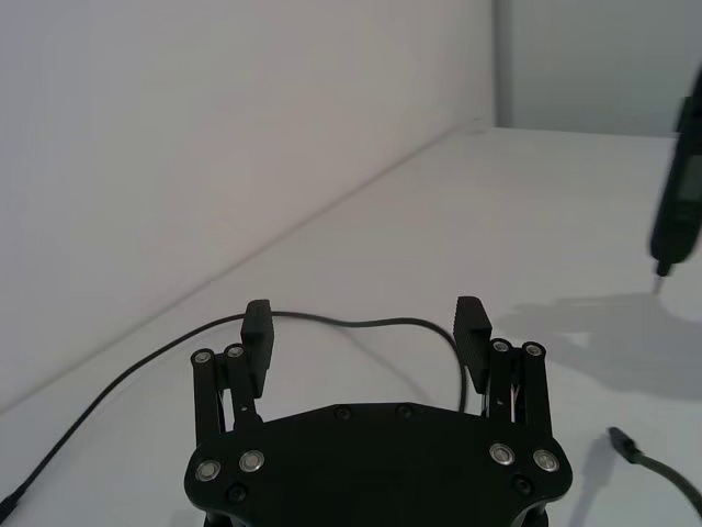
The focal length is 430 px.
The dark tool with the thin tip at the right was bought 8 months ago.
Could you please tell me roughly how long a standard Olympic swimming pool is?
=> About 50 metres.
What's the z-distance of the plug @ (622,443) from the camera?
=> 0.275 m
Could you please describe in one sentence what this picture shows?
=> A black two-fingered gripper is over a plain white surface with dark cables on it, and a dark handheld-looking tool with a thin tip is at the right edge.
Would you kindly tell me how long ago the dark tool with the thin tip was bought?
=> It was bought 8 months ago.
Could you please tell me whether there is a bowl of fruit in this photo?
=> No, there isn't.
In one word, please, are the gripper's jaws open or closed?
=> Open
